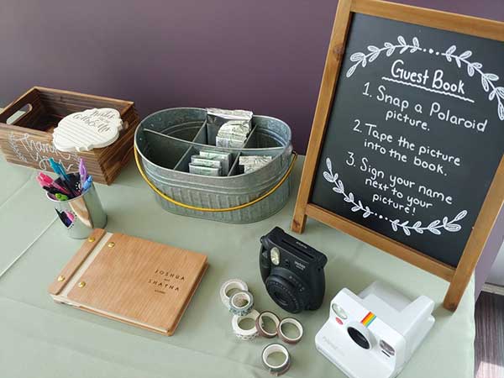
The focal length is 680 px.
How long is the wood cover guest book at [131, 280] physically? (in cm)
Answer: 20.8 centimeters
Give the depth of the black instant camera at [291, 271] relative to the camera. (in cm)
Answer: 95.5 centimeters
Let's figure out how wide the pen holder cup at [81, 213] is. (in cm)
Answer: 7.4 centimeters
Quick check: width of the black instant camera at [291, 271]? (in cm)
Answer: 12.5 centimeters
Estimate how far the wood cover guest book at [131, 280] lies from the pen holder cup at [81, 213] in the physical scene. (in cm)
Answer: 14.4 centimeters
